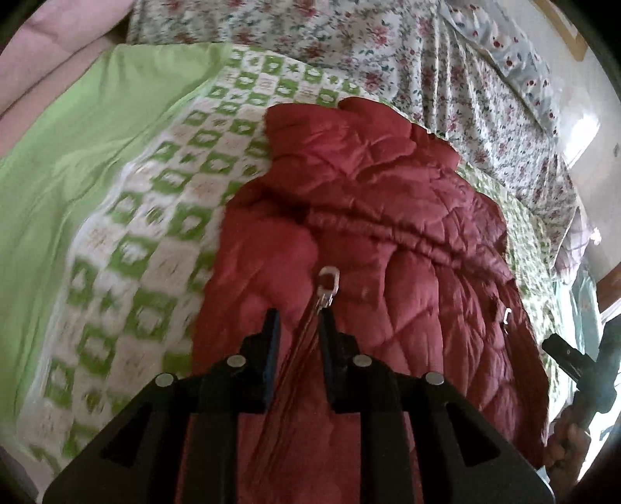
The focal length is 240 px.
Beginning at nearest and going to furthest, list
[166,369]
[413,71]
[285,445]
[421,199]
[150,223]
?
[285,445]
[166,369]
[150,223]
[421,199]
[413,71]

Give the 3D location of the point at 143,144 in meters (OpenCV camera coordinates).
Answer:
(-0.205, -0.145, 0.241)

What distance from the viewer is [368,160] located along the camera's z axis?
0.231 metres

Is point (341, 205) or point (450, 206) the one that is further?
point (450, 206)

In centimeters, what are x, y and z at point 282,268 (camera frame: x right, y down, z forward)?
(-1.3, 1.2, 18.9)

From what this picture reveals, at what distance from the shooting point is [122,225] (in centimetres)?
18.6

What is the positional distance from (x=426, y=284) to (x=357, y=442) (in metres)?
0.171

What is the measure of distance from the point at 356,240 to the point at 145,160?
0.258 m

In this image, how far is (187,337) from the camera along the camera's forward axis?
0.548ft

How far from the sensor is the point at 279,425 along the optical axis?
0.427ft

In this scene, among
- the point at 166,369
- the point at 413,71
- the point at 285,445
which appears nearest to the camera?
the point at 285,445

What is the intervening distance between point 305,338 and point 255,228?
0.327 feet

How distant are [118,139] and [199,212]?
7.58 inches

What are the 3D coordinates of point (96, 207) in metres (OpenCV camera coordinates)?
(-0.213, -0.049, 0.179)

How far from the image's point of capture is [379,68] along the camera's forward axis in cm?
35.1

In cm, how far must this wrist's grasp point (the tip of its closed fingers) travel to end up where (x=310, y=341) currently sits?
5.1

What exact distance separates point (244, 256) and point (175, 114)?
0.286m

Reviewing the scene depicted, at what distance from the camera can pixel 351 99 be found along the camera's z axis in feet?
1.146

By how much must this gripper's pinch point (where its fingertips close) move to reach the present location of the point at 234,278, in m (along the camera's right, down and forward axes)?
(-0.047, -0.016, 0.039)

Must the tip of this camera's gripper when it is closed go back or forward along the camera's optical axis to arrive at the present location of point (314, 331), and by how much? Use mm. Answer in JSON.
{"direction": "forward", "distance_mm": 44}

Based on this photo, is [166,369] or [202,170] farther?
[202,170]

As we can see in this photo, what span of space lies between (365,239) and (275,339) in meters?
0.156

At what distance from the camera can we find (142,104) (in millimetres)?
282

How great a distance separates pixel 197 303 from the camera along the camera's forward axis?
0.183 metres

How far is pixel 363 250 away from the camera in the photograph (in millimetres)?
216

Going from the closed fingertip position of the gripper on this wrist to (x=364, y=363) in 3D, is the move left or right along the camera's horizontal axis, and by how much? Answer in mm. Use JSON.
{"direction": "right", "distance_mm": 23}

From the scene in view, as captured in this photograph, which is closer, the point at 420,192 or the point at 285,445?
the point at 285,445
